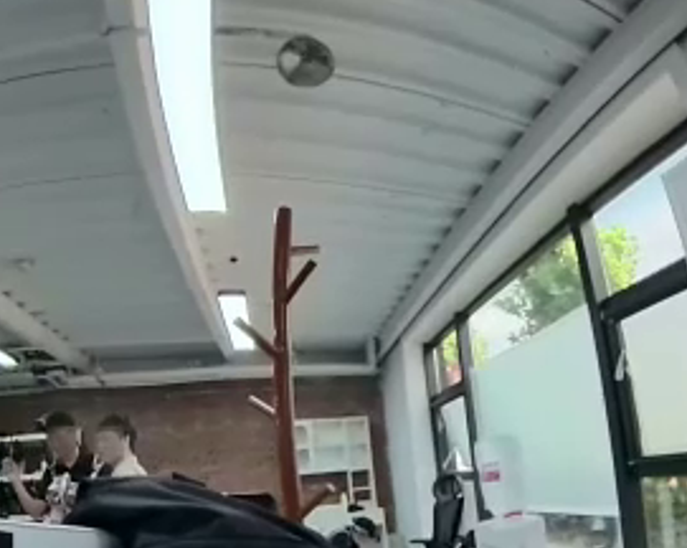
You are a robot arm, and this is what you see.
Operator: Please report the distance between the lens and the surface at (199, 168). I need it in m. A rough figure will do. Tell me briefly.
Robot: In this image, the depth of the surface at (199, 168) is roughly 2.0 m.
Operator: Please report the distance between the lens and the surface at (343, 254). I need it in m. A rough figure will do. Tell me briefly.
Robot: In this image, the depth of the surface at (343, 254) is roughly 3.4 m.
Operator: Please report the distance between the lens and the surface at (675, 305). I need it in m. A rough figure will do. Tell me briefly.
Robot: In this image, the depth of the surface at (675, 305) is roughly 1.3 m.
Operator: Please report the distance between the lens and the surface at (558, 516). I need it in m. A rough figure will do. Tell me briefly.
Robot: In this image, the depth of the surface at (558, 516) is roughly 1.8 m.
